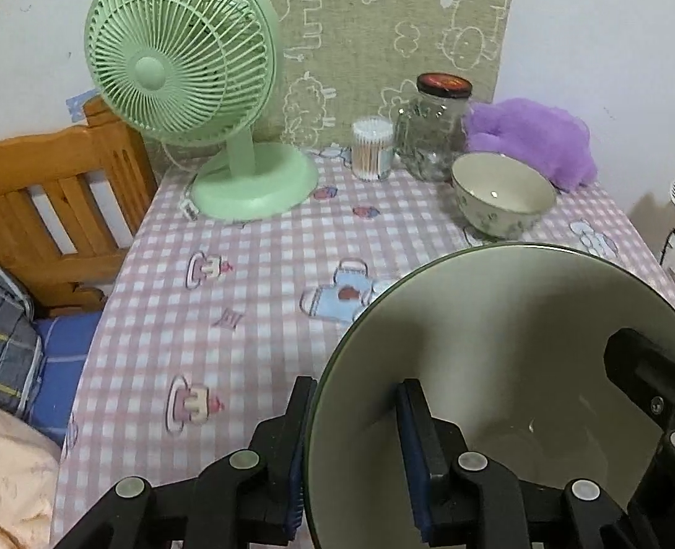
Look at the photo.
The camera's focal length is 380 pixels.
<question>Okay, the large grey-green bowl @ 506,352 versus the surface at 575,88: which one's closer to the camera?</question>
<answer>the large grey-green bowl @ 506,352</answer>
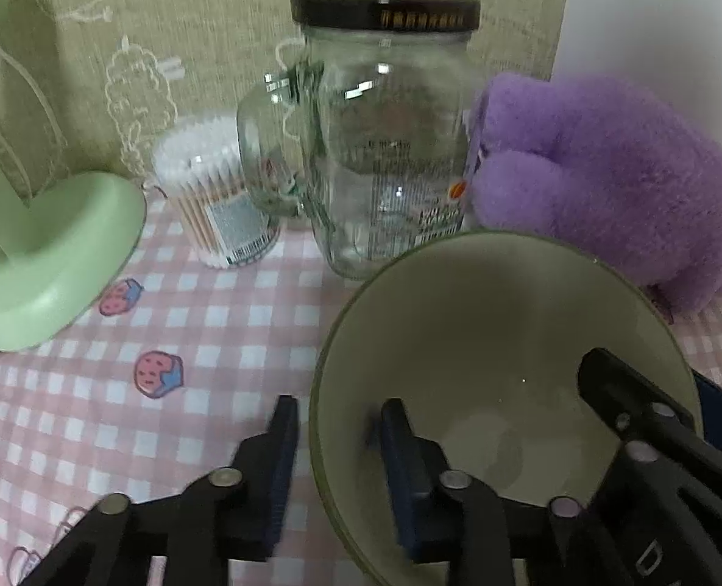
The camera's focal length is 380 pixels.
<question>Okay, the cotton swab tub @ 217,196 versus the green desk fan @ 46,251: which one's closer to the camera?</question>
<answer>the cotton swab tub</answer>
